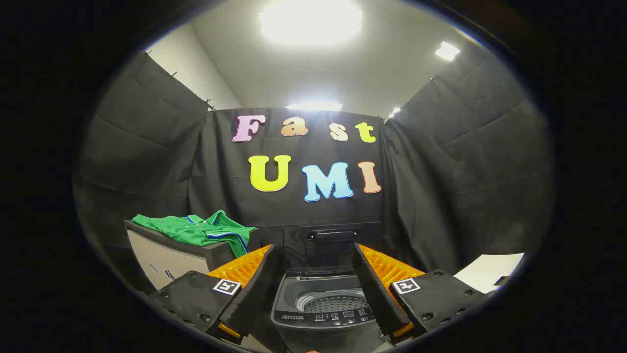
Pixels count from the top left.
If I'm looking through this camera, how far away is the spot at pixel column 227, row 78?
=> 121.7 cm
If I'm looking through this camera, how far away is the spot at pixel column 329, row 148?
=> 124.7 cm
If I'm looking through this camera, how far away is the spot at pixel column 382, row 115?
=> 177.2 cm
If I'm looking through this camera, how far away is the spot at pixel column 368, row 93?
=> 152.8 cm
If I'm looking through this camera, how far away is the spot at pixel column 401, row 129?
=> 124.7 cm
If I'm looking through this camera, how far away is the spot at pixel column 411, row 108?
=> 106.8 cm
